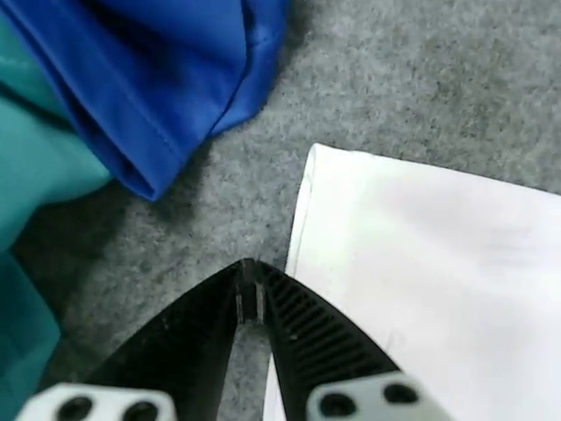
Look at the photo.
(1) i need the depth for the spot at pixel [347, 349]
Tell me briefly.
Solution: The spot at pixel [347, 349] appears at a camera distance of 3.5 in.
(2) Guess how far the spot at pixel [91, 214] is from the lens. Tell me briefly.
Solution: In this image, the depth of the spot at pixel [91, 214] is roughly 5.1 in.
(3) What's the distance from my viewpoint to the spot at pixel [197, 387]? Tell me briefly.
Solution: In this image, the depth of the spot at pixel [197, 387] is roughly 3.1 in.
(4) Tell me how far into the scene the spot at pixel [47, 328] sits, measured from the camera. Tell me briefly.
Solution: The z-distance from the camera to the spot at pixel [47, 328] is 4.9 in.
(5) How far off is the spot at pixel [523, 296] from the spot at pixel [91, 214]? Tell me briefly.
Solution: Between the spot at pixel [91, 214] and the spot at pixel [523, 296], the distance is 5.8 in.
